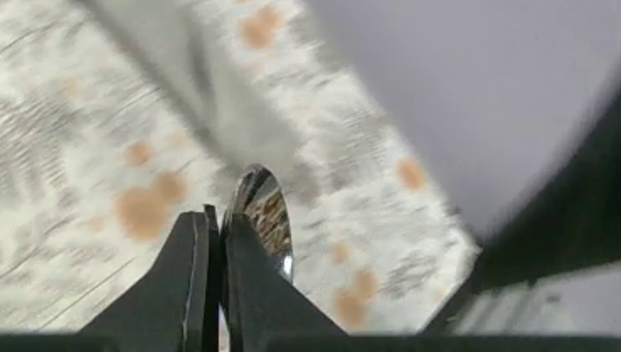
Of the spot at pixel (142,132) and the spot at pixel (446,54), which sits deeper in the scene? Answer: The spot at pixel (446,54).
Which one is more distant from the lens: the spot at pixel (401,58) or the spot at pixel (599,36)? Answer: The spot at pixel (401,58), it's more distant.
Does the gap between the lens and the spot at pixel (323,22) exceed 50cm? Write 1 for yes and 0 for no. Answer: 1
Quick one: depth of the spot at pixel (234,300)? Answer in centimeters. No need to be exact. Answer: It's roughly 10cm from the lens.
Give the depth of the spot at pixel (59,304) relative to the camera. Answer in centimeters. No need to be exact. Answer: The depth is 50cm.
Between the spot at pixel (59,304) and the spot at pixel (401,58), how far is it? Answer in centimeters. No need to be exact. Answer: Straight line: 55cm.
